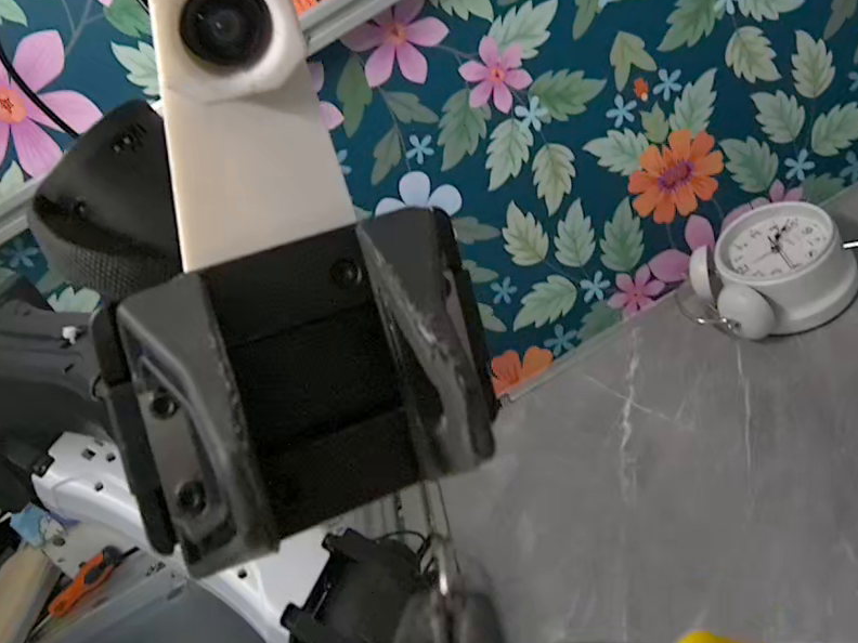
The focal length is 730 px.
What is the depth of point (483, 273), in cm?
77.5
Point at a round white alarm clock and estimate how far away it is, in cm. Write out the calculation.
Pixel: (777, 275)
Opposite edges: (744, 213), (803, 331)
Span in pixels = sqrt((803 - 744)^2 + (331 - 213)^2) = 132 px
Real span ≈ 11.7 cm
Distance from the camera = focal length * real span / span in pixels = 730 * 11.7 / 132 = 64.7 cm
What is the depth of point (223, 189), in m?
0.185
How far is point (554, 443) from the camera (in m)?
0.663
